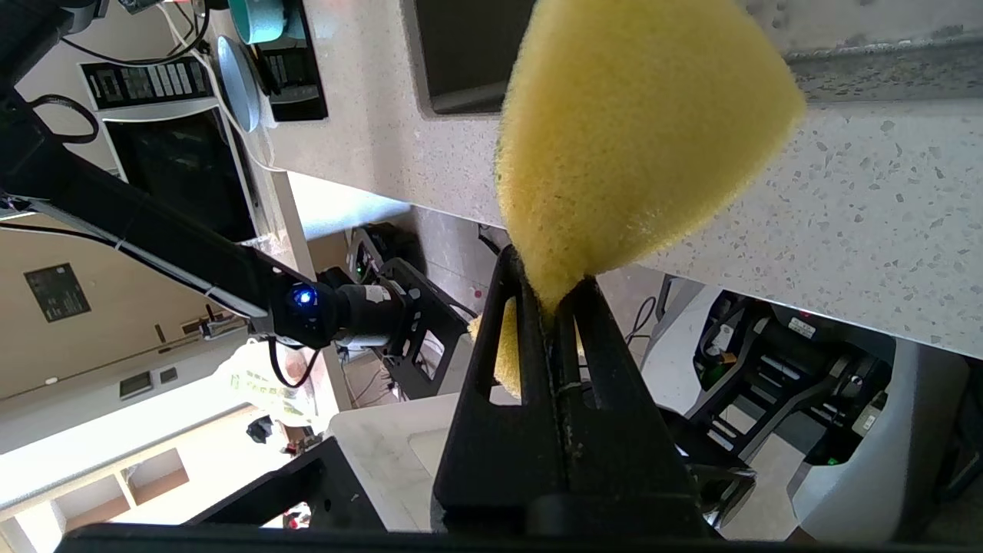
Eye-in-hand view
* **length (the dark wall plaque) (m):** 0.30
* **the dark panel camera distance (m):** 1.14
